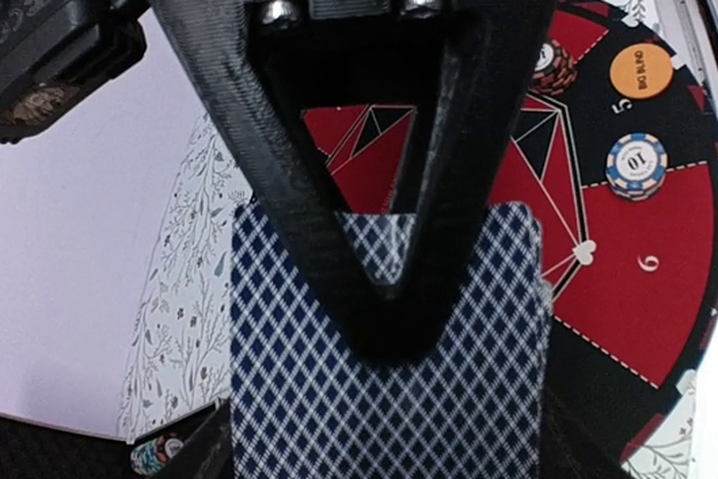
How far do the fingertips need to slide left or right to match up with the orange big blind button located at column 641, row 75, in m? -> Should be 0.180 meters right.
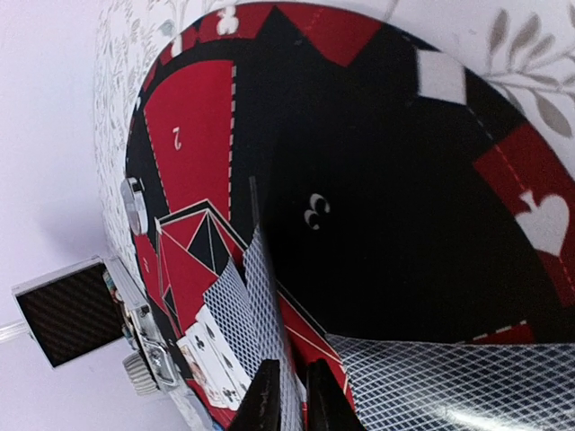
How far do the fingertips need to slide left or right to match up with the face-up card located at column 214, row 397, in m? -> Should be 0.079 meters left.
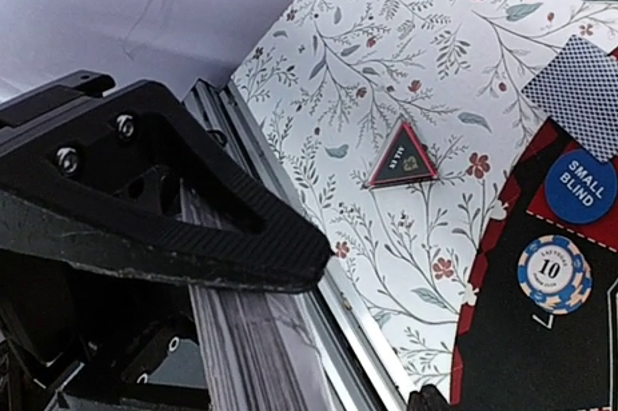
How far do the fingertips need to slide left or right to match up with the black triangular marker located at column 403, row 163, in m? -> Should be 0.059 meters right.
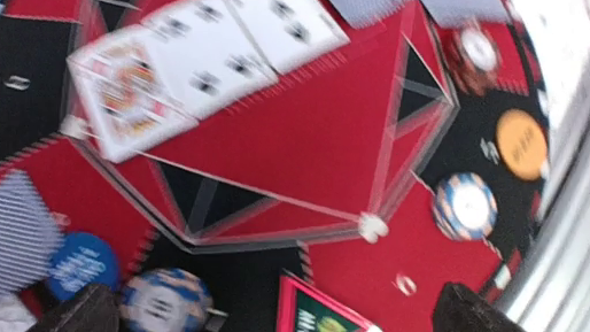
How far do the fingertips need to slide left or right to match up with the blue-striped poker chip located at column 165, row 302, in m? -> Should be 0.058 meters left.
